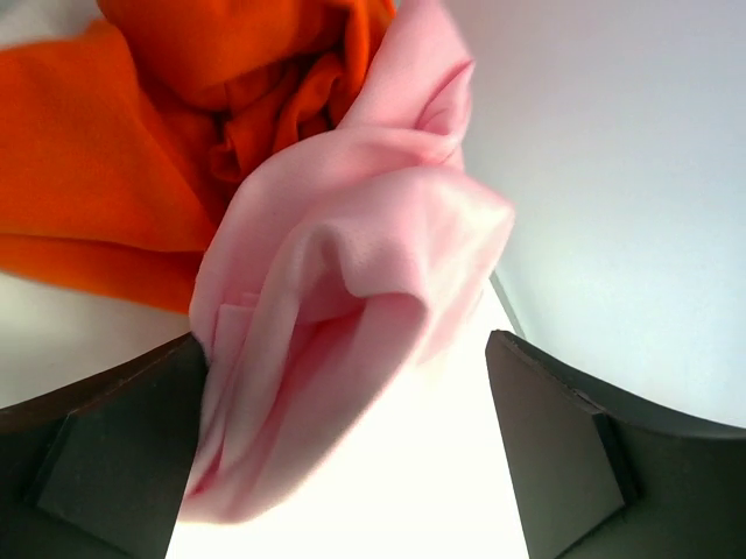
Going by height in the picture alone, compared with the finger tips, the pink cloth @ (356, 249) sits higher.
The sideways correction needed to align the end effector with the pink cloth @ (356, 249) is 0.1 inches right.
